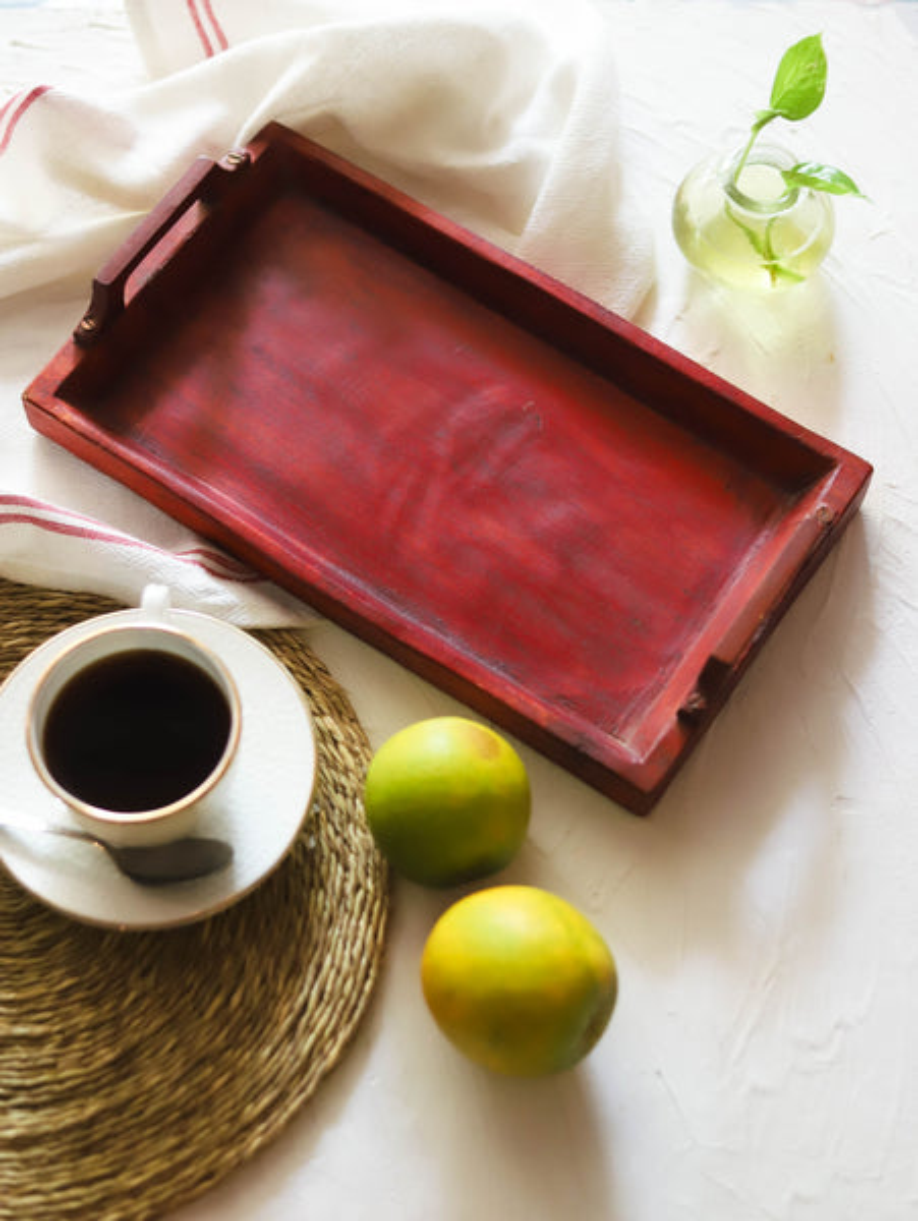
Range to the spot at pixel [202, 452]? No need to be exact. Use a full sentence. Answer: The spot at pixel [202, 452] is at a depth of 1.02 metres.
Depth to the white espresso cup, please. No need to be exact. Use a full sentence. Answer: Along the camera's viewing axis, the white espresso cup is 0.90 metres out.
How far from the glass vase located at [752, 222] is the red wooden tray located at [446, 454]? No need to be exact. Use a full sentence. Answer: In the real scene, the red wooden tray located at [446, 454] and the glass vase located at [752, 222] are separated by 0.18 metres, point to point.
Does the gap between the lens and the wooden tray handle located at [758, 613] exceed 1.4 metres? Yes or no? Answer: no
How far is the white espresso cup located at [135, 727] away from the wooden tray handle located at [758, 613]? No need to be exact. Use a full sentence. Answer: As the crow flies, the white espresso cup located at [135, 727] to the wooden tray handle located at [758, 613] is 0.27 metres.
